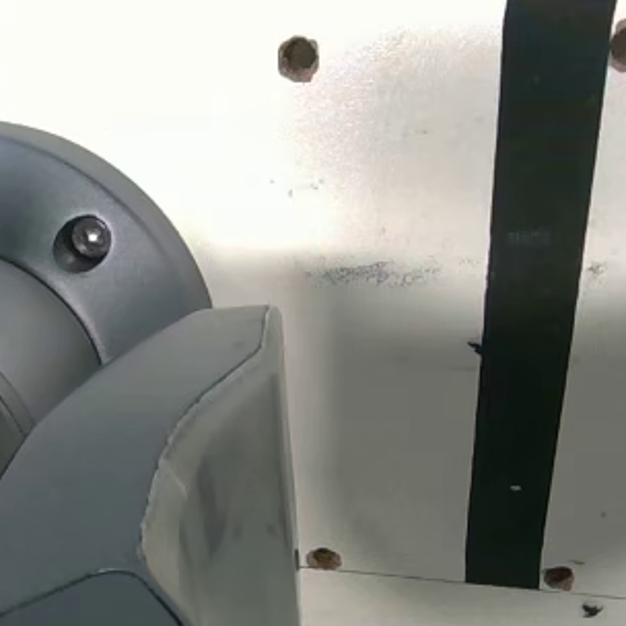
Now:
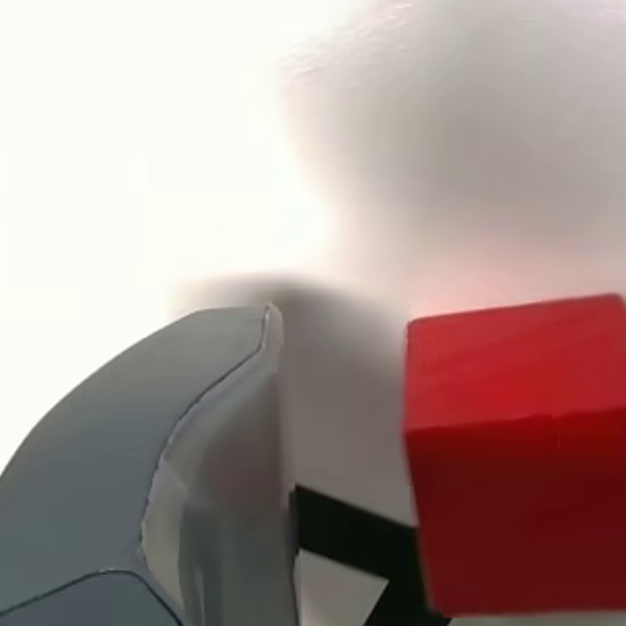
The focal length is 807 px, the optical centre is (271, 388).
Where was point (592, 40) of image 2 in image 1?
out of view
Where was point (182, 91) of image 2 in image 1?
out of view
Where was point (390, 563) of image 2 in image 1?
out of view
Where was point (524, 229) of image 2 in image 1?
out of view
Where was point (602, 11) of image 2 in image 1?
out of view
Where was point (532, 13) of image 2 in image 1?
out of view
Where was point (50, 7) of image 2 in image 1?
out of view
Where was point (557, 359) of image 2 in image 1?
out of view
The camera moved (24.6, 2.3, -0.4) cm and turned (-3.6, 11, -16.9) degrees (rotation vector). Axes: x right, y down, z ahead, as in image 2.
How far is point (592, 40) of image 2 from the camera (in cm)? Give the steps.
Same point in image 1: out of view, so can't triangulate
Estimated depth ≈ 12.7 cm
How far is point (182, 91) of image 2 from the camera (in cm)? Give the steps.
Same point in image 1: out of view, so can't triangulate
Estimated depth ≈ 14.3 cm
